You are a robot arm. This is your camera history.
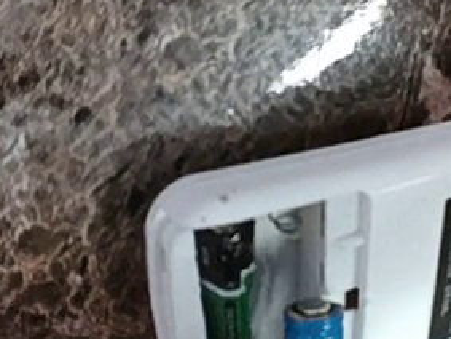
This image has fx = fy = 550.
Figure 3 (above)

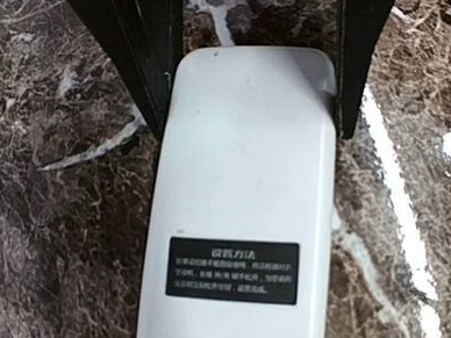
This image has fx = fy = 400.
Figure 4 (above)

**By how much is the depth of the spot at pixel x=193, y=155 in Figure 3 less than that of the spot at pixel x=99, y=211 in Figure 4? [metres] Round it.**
0.04 metres

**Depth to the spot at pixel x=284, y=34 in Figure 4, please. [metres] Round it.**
0.15 metres

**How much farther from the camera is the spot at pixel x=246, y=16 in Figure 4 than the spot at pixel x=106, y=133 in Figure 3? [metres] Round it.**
0.07 metres

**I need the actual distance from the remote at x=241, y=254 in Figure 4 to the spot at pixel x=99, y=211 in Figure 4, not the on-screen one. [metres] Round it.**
0.06 metres

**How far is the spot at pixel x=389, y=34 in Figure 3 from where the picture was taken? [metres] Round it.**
0.10 metres

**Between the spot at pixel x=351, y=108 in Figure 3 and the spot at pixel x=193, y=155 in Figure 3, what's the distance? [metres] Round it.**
0.03 metres

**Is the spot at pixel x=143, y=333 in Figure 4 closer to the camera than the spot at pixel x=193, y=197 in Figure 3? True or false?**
false

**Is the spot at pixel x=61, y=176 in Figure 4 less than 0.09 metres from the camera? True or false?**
false

